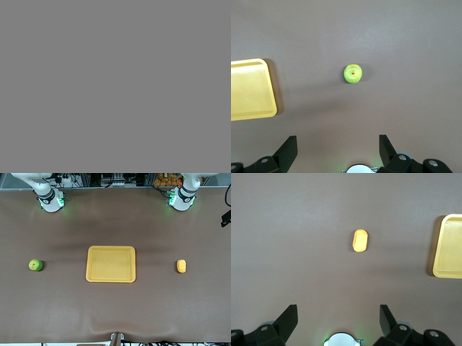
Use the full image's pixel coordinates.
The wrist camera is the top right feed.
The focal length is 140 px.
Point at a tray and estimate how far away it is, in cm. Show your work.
Position in the image: (251, 88)
Endpoints: (248, 59), (254, 118)
Size in pixels = sqrt((254 - 248)^2 + (118 - 59)^2) = 59 px
Physical size: about 26.2 cm
Distance from the camera = focal length * physical size / size in pixels = 140 * 26.2 / 59 = 62.2 cm
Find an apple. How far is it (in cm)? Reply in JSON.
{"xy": [353, 73], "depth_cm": 54.8}
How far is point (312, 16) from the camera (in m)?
0.569
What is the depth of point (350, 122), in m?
0.659
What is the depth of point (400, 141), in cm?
67.1
